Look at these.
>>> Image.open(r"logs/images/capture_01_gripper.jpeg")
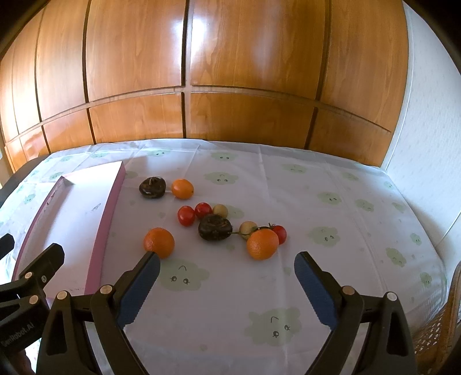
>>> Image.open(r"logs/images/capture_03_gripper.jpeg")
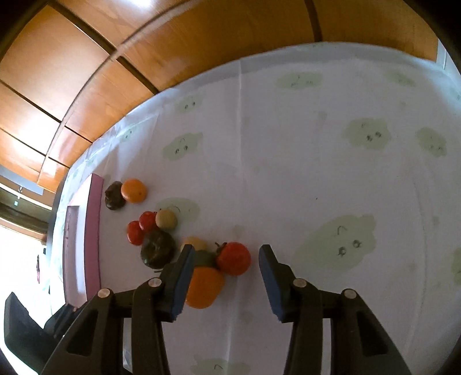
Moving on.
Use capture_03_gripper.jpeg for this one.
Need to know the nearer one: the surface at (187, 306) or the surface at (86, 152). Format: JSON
{"value": "surface at (187, 306)"}
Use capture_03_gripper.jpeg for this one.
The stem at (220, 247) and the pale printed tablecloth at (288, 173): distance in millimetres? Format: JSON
{"value_mm": 90}
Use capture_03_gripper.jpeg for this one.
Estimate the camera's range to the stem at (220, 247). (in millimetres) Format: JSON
{"value_mm": 139}
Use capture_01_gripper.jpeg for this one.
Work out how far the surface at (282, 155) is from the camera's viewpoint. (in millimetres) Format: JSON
{"value_mm": 455}
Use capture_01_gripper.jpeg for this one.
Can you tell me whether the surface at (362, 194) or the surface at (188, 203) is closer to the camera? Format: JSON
{"value": "surface at (188, 203)"}
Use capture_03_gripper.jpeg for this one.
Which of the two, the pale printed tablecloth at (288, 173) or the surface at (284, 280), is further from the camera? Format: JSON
{"value": "pale printed tablecloth at (288, 173)"}
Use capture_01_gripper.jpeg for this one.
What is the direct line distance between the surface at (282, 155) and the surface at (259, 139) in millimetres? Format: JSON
{"value_mm": 92}
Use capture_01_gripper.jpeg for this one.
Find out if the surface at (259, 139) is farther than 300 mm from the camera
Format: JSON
{"value": true}
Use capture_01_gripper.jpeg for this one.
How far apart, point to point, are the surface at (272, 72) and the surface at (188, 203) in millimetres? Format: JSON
{"value_mm": 400}
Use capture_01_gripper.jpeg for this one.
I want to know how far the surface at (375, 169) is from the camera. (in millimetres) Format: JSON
{"value_mm": 480}
